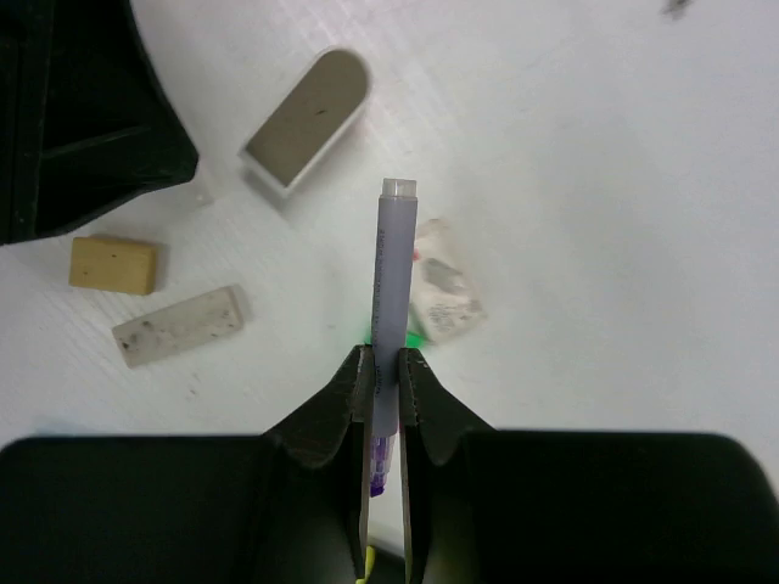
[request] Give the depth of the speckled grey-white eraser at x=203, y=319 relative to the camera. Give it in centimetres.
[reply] 21.5 centimetres
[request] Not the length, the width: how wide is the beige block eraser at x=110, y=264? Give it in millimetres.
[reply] 22 millimetres
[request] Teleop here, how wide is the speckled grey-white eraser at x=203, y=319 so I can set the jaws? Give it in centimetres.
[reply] 2.0 centimetres
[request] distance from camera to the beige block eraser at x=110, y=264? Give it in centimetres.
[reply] 20.6 centimetres
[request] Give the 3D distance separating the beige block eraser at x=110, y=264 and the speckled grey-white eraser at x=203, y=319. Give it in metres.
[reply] 0.046 metres
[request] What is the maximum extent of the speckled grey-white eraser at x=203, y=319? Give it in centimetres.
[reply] 5.4 centimetres
